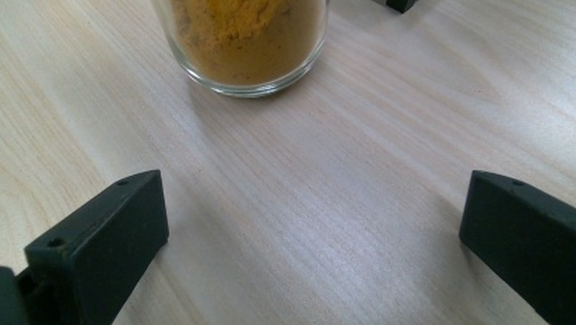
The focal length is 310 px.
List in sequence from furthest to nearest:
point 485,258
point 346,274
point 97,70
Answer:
1. point 97,70
2. point 346,274
3. point 485,258

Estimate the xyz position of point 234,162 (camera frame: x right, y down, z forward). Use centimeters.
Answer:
(-2.6, 0.0, 14.7)

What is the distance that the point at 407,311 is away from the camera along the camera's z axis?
0.118m

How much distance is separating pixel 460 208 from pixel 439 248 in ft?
0.071

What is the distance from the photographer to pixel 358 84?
0.165m

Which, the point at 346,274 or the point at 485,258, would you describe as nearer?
the point at 485,258

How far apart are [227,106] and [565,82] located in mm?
180

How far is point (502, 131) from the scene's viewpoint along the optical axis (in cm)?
15.1

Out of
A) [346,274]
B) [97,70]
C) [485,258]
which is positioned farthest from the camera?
[97,70]

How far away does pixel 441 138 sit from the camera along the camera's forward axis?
5.91 inches

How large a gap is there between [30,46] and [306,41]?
0.170 meters

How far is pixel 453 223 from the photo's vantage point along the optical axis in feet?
0.434

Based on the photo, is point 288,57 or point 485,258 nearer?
point 485,258

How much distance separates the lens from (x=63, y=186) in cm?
14.3

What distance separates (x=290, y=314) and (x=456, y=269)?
0.070 meters

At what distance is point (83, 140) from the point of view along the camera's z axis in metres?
0.154

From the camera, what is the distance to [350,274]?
125mm

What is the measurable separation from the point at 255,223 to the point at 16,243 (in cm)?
10.6

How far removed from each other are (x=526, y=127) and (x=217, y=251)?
161mm

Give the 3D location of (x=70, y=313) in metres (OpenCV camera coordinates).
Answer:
(-0.043, 0.030, 0.060)

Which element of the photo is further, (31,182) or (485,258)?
(31,182)

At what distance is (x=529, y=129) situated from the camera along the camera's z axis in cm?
15.1

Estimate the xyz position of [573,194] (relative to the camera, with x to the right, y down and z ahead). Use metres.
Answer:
(0.128, 0.014, 0.136)
